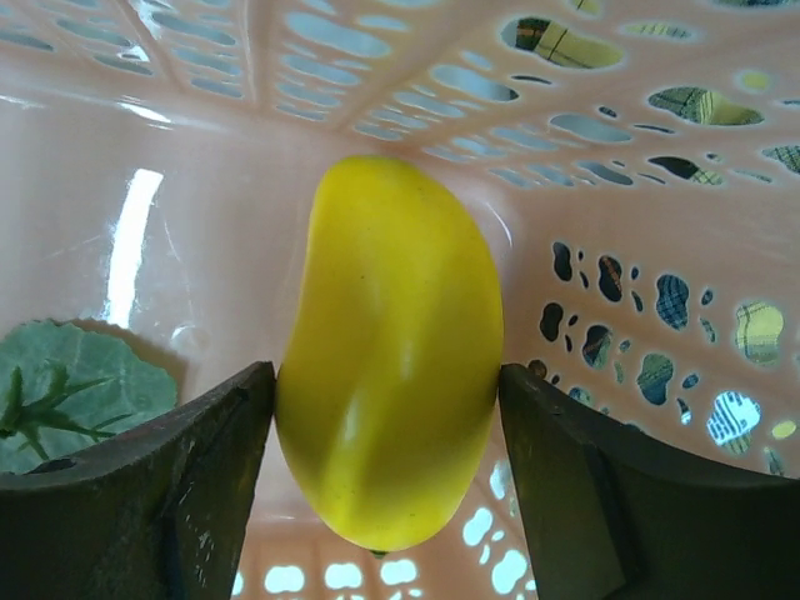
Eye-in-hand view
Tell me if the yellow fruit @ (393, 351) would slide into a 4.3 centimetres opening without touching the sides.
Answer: no
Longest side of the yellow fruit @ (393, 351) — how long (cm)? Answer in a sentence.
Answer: Along its longest axis, the yellow fruit @ (393, 351) measures 10 centimetres.
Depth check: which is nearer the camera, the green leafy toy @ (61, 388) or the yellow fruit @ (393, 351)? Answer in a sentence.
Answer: Checking the green leafy toy @ (61, 388) against the yellow fruit @ (393, 351), the one with less depth is the yellow fruit.
